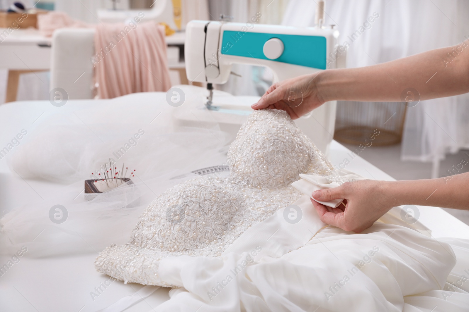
- In this image, which is closer: the wicker basket or the pink blanket at (122, 54)?
- The pink blanket
- Do you think the wedding dress at (220, 199) or the teal panel on sewing machine at (291, 44) is closer to the camera?
- The wedding dress
- What's the z-distance of the sewing machine at (260, 52) from the camera in metres?
- 1.29 meters
- How much distance lies between the wedding dress at (220, 199) and the wicker basket at (369, 122), point to point in metres?
- 1.88 meters
- How long is the teal panel on sewing machine at (291, 44) please in metres?
- 0.25 meters
- Give me a length estimate for the sewing machine at (260, 52). In metres, please.
- 0.39 meters
